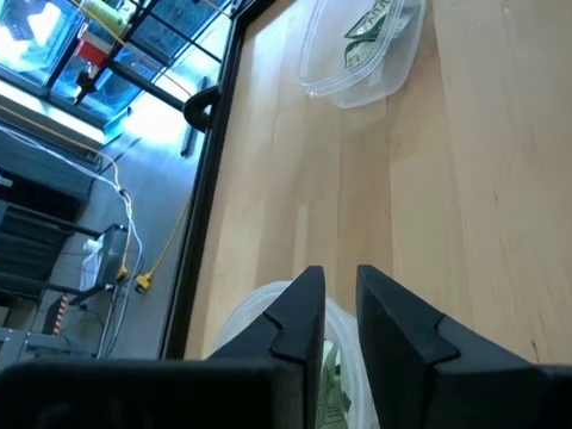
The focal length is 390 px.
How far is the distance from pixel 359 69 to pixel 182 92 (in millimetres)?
3279

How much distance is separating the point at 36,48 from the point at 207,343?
15.242 feet

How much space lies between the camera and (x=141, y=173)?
3609mm

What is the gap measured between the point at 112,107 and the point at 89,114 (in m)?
0.311

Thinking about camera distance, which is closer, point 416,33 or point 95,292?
point 416,33

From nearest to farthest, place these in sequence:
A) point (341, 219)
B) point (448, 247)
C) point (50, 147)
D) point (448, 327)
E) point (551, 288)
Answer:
point (448, 327), point (551, 288), point (448, 247), point (341, 219), point (50, 147)

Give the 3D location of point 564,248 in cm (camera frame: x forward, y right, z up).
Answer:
(17.8, 13.2, -1.6)

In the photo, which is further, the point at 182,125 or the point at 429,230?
the point at 182,125

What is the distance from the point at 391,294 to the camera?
0.273 feet

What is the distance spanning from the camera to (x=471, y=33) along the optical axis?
27.5 cm

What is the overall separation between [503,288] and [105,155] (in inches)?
200.35

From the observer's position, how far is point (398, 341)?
0.069 meters

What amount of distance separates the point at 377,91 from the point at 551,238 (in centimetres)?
18.8

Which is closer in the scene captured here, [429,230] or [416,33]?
[429,230]

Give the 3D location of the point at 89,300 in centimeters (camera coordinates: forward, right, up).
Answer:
(326.5, -165.7, -73.2)

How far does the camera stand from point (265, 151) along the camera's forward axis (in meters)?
0.420

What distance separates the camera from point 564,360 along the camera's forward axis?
16.0 cm

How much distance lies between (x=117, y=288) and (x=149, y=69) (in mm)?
1909

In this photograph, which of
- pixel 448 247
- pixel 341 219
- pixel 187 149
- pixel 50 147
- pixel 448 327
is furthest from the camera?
pixel 50 147

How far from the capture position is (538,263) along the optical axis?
18.3cm

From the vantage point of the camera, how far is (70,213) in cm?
415.1

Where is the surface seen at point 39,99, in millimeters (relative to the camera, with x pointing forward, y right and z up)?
(4294, -2725, 1273)

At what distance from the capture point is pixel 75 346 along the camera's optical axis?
2.904m
